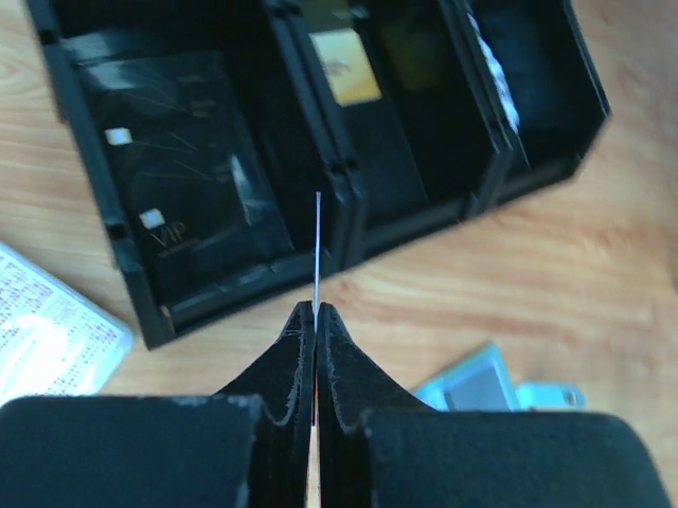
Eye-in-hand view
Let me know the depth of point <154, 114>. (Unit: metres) 0.275 m.
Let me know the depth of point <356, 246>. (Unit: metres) 0.274 m.
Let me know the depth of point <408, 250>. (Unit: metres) 0.350 m.
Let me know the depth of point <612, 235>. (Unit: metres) 0.460 m.
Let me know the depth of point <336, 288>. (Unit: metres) 0.319 m.
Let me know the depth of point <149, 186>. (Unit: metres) 0.268 m.
